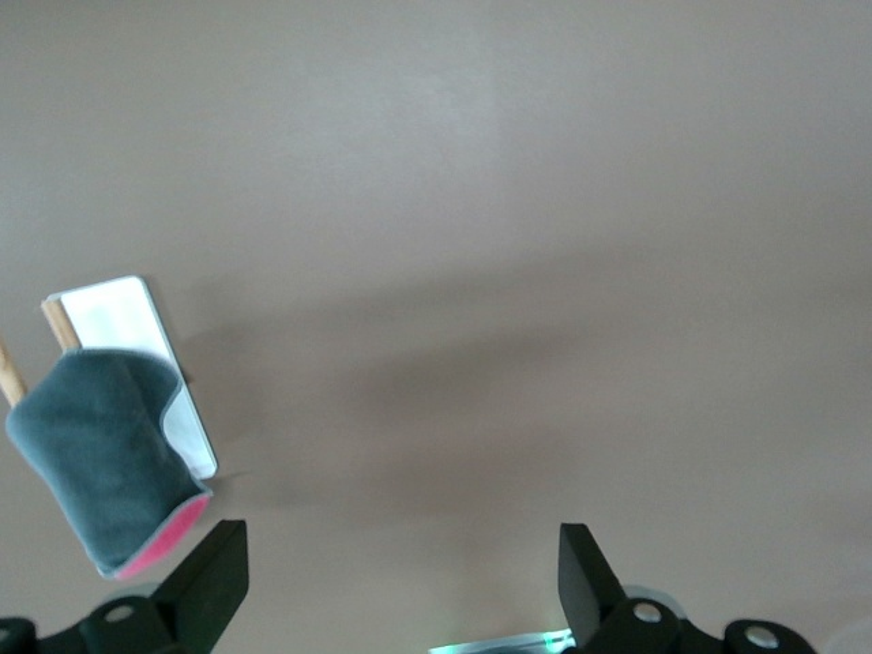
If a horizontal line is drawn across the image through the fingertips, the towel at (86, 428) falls above it.
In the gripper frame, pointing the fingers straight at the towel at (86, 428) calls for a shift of 31.0 cm left and 5.1 cm down.
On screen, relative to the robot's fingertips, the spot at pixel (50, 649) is lower.
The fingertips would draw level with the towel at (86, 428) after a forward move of 30.4 cm.
